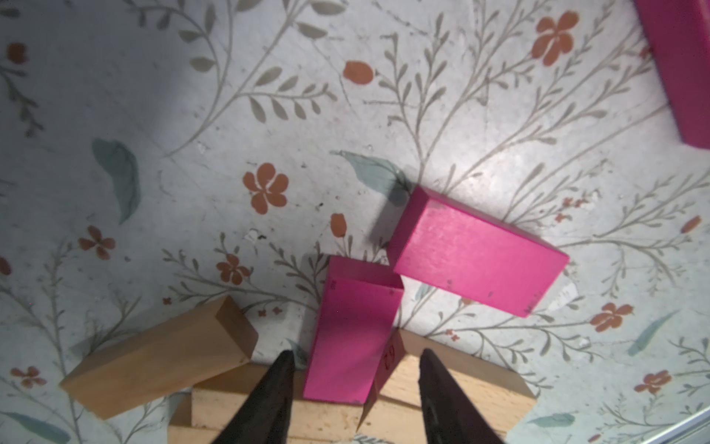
The surface at (192, 77) and the surface at (107, 392) differ in depth, and the closer of them is the surface at (192, 77).
The surface at (70, 413) and the tilted magenta block at pixel (354, 335) differ in depth, and the closer of them is the tilted magenta block at pixel (354, 335).
The surface at (297, 172) and the surface at (474, 332) differ in depth, and the closer of them is the surface at (297, 172).
